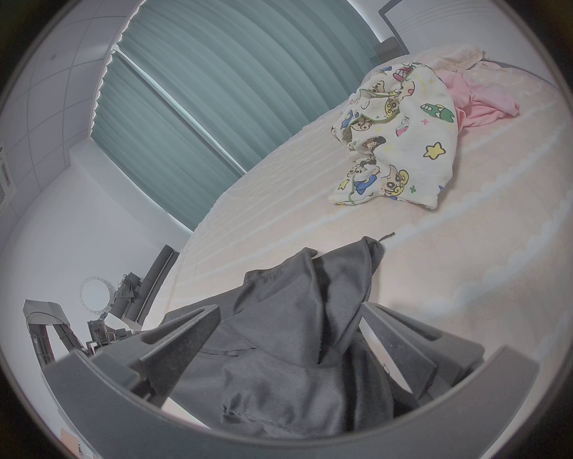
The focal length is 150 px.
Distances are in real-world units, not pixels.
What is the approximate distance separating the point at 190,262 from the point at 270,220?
0.535 m

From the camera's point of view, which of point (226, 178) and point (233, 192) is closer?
point (233, 192)

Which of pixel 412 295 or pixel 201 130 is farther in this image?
pixel 201 130

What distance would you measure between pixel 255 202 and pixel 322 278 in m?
0.438

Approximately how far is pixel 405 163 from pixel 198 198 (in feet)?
7.388

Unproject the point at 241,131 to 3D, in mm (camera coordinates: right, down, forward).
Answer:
(-433, -956, 1319)

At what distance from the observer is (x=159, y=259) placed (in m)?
1.831

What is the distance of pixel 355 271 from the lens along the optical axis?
0.132m

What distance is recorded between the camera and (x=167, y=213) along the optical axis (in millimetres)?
2150

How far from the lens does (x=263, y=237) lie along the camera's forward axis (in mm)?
323

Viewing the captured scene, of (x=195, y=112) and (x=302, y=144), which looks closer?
(x=302, y=144)

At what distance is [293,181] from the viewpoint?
416 mm

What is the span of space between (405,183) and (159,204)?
289.2 cm

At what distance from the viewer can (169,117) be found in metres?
1.171

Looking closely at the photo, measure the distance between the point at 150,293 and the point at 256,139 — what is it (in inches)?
88.84

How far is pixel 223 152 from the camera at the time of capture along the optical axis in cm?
147.3

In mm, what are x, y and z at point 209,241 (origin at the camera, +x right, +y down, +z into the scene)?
(-328, 48, 623)

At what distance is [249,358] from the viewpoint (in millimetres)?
142

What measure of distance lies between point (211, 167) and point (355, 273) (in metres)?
1.893

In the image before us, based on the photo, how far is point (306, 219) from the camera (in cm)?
26.1

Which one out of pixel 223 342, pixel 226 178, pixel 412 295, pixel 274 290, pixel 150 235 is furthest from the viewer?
pixel 150 235

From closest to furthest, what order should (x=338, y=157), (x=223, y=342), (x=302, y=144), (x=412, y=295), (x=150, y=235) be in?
1. (x=412, y=295)
2. (x=223, y=342)
3. (x=338, y=157)
4. (x=302, y=144)
5. (x=150, y=235)

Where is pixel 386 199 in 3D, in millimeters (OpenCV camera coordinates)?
(128, -38, 173)
